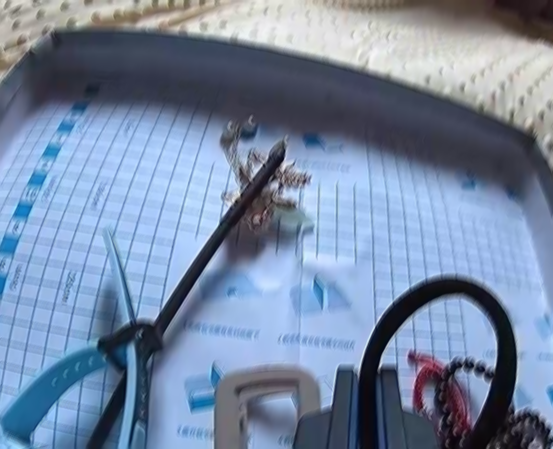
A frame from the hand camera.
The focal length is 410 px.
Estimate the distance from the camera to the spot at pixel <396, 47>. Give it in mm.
Approximately 354 mm.
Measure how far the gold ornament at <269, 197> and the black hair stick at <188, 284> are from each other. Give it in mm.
Approximately 60 mm.
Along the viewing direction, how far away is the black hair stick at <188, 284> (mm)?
Approximately 163 mm.
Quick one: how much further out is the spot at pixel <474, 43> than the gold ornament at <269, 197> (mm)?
Approximately 210 mm.
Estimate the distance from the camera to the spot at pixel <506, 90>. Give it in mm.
Approximately 301 mm.
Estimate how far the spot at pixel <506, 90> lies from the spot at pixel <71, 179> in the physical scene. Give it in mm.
Approximately 331 mm.
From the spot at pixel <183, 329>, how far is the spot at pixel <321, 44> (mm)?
Approximately 286 mm.
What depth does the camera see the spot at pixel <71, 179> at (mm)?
Approximately 192 mm.
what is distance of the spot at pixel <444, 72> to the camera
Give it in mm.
Approximately 297 mm.
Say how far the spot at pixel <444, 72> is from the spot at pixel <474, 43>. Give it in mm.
Approximately 169 mm.
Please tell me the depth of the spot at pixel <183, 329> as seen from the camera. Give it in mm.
Approximately 162 mm.
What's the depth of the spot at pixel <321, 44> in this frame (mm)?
Approximately 347 mm.
